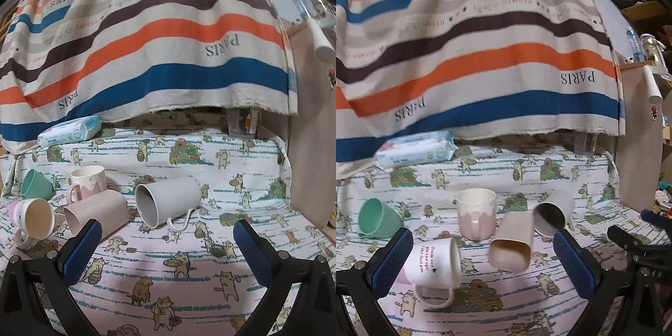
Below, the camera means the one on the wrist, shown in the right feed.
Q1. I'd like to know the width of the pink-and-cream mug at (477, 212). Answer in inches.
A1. Looks like 3.0 inches.

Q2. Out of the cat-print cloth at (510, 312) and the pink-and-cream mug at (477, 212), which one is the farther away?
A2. The pink-and-cream mug is the farther one.

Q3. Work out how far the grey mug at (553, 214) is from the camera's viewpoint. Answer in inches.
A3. Looks like 15.6 inches.

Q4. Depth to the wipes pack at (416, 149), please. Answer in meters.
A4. 0.368 meters, roughly.

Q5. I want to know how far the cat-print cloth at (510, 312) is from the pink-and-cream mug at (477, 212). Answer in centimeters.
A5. 18.5 centimeters or so.

